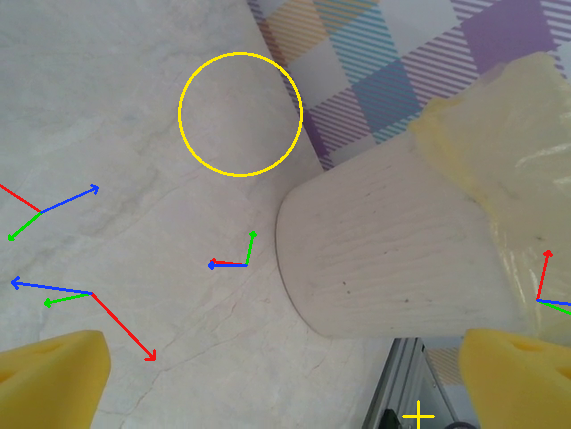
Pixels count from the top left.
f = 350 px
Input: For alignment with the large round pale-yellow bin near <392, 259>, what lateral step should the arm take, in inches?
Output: Right by 4.1 in.
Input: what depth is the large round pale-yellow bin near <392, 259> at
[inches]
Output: 12.9 in.
